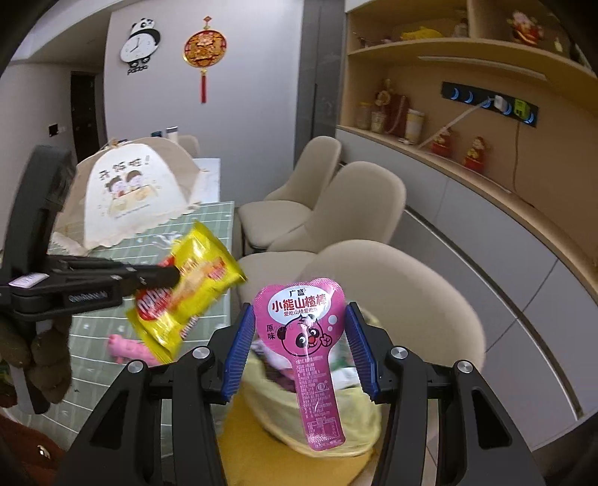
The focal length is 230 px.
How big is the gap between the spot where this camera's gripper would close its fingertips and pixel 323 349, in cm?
2.5

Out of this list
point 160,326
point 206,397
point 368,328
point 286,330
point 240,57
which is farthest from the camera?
point 240,57

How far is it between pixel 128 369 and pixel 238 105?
2.126 metres

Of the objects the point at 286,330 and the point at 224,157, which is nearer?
the point at 286,330

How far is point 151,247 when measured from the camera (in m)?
0.499

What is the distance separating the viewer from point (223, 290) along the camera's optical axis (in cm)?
18.0

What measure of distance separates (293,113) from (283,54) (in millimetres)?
602

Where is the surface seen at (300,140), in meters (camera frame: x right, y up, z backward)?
(0.004, 0.963, -1.840)

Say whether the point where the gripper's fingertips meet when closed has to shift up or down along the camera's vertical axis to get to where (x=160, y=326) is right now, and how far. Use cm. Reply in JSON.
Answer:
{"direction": "down", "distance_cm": 2.6}

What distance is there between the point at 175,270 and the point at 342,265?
0.279 metres

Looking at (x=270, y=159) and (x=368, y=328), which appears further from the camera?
(x=270, y=159)

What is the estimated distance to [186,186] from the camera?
753mm

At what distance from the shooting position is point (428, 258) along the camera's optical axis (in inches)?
28.19

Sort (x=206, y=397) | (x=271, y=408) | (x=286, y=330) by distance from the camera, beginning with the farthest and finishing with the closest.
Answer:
(x=271, y=408), (x=286, y=330), (x=206, y=397)

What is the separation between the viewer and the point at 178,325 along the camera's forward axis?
0.542ft

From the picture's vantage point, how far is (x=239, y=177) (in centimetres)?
207.1

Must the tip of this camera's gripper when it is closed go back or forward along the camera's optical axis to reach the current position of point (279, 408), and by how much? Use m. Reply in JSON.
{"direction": "forward", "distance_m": 0.093}

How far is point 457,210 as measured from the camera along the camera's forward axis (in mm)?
575

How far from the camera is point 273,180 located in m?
2.189

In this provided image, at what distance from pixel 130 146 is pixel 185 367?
82.1cm

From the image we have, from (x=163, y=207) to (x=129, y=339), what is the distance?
17.70 inches

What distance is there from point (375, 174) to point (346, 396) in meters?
0.725

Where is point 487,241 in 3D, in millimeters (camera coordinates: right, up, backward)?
(517, 27, -484)

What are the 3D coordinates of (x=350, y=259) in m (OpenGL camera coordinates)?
(0.085, -0.013, -0.383)

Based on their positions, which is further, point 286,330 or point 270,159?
point 270,159

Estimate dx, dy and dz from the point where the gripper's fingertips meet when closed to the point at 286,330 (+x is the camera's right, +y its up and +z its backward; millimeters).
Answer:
(-8, -4, 14)

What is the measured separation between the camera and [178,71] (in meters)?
1.298
